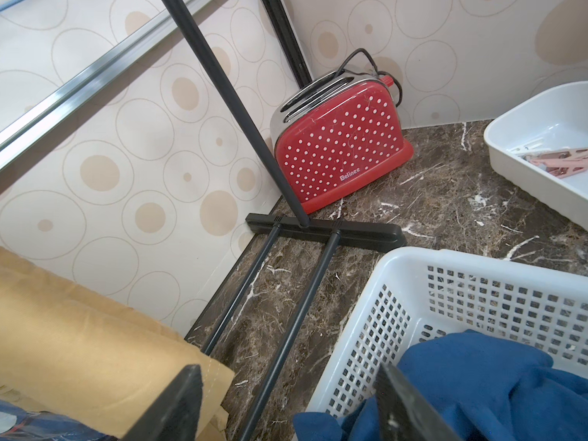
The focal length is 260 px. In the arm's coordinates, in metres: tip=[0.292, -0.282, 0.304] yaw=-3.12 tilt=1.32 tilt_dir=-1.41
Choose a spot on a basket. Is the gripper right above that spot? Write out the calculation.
Basket: pixel (432, 293)
Going straight down, the gripper lands: below the picture
Gap right in the picture ≈ 0.072 m
Gap up in the picture ≈ 0.153 m
Picture right, in the arm's axes = (cos(yaw), sin(yaw)) = (cos(-3.12), sin(-3.12)) = (-1.000, -0.022)
Picture up, in the arm's axes = (-sin(yaw), cos(yaw)) = (0.022, -1.000)
Move = gap right × picture right + gap up × picture up = 0.072 × (-1.000, -0.022) + 0.153 × (0.022, -1.000) = (-0.069, -0.155) m
Target = tip + move = (0.292, -0.282) + (-0.069, -0.155) = (0.223, -0.437) m
Length of the move = √((-0.069)² + (-0.155)²) = 0.170 m
Lined up (within 0.02 m)? 0.170 ≥ 0.02, so no
